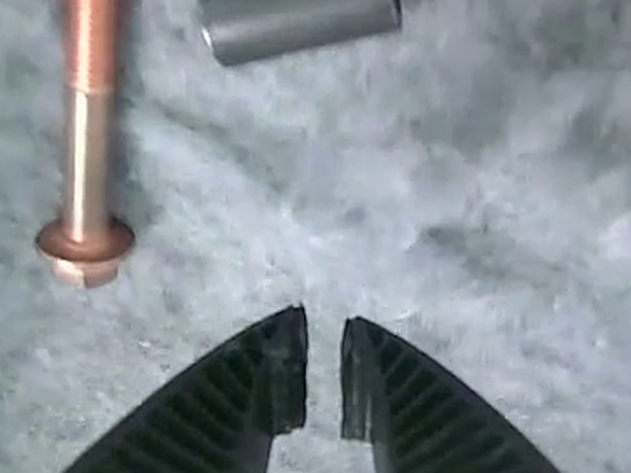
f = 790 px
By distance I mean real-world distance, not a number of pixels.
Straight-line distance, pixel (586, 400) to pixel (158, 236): 11.7 centimeters.
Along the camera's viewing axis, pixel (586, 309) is 18.6 centimeters out.
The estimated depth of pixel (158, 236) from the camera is 18.3 centimeters.
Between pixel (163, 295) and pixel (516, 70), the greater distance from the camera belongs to pixel (163, 295).
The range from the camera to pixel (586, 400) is 20.3 centimeters.
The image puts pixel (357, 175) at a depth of 17.0 centimeters.
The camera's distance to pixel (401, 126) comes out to 16.3 centimeters.
